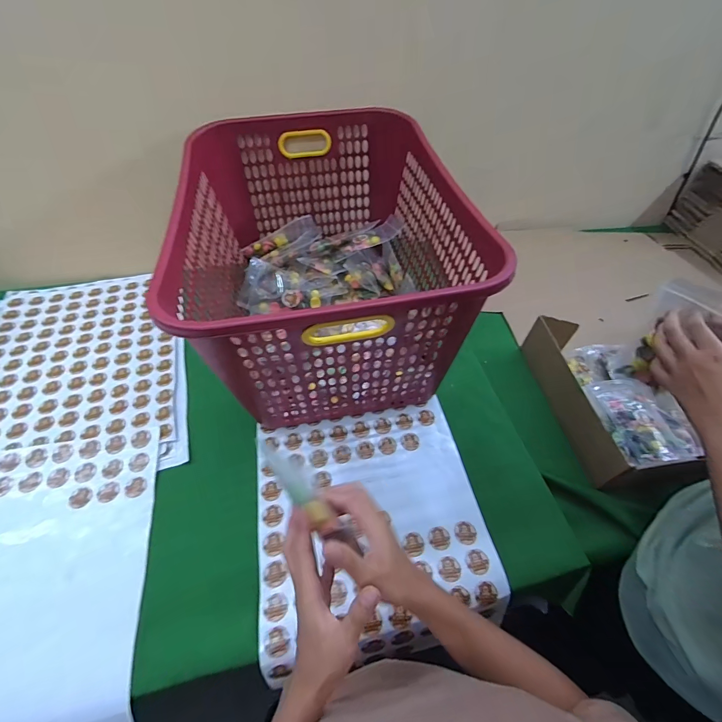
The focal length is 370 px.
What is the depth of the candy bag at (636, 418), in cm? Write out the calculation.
Edges: (584, 388), (702, 455)
Real size ~ 23.2 cm
Size in pixels = sqrt((702 - 584)**2 + (455 - 388)**2) = 136 px
Depth = focal length * real size / size in pixels = 370 * 23.2 / 136 = 63.1 cm
